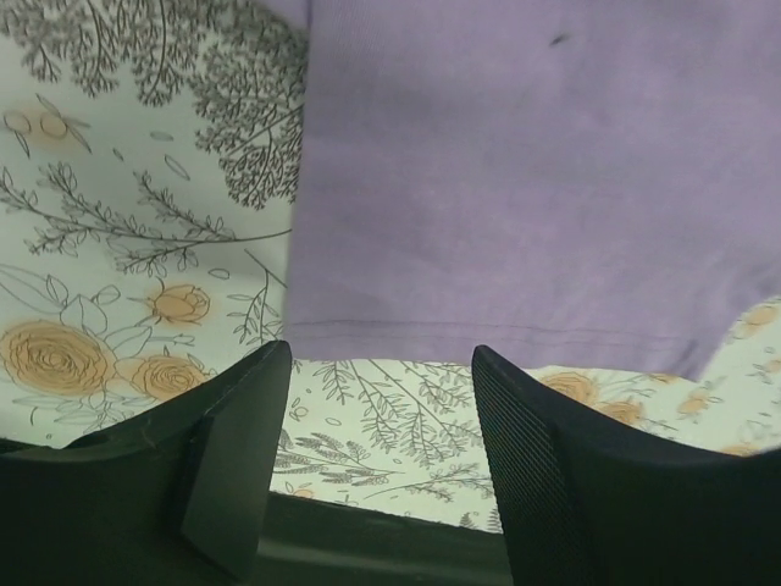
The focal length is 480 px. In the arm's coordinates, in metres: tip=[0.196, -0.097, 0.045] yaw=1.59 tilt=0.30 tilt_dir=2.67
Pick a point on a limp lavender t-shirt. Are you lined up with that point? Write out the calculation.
Limp lavender t-shirt: at (541, 180)
Going straight down, the gripper lands at: (364, 291)
Offset right in the image: about 0.060 m
Offset up in the image: about 0.042 m
Image right, in the arm's axes = (cos(yaw), sin(yaw)) = (cos(1.59), sin(1.59)) = (-0.019, 1.000)
Image up, in the arm's axes = (-sin(yaw), cos(yaw)) = (-1.000, -0.019)
Move = offset right * image right + offset up * image up = 0.060 * (-0.019, 1.000) + 0.042 * (-1.000, -0.019) = (-0.043, 0.059) m
Goal = tip + move = (0.196, -0.097) + (-0.043, 0.059) = (0.153, -0.038) m
Length of the move = sqrt((-0.043)^2 + 0.059^2) = 0.073 m
Lined up (within 0.02 m)? 0.073 >= 0.02, so no
